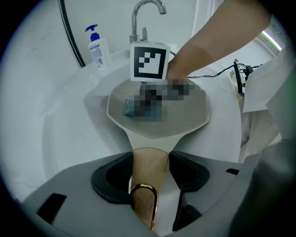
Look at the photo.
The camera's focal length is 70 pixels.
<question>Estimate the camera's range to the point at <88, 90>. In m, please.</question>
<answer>0.180 m</answer>
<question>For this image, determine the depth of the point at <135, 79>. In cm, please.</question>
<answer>11.1 cm</answer>
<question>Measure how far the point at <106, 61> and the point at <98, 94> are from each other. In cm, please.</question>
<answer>12.0 cm</answer>
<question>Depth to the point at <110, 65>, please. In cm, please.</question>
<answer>20.4 cm</answer>
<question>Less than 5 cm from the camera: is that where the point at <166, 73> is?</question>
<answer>No</answer>
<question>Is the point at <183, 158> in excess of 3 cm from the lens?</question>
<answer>Yes</answer>
